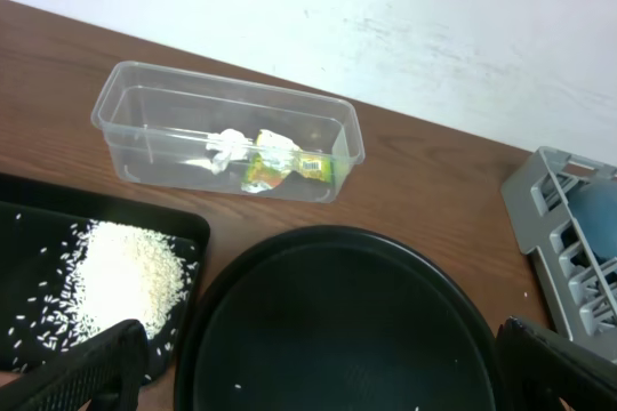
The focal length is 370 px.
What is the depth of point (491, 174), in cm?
69.9
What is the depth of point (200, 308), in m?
0.39
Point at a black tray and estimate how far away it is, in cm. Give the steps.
Location: (337, 327)
Edge pixels: (195, 318), (481, 318)
Size in the image = 481 - 195 = 286 px
True size ≈ 34.3 cm
Depth = focal length × true size / size in the image = 370 × 34.3 / 286 = 44.4 cm
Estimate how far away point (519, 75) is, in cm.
67.0
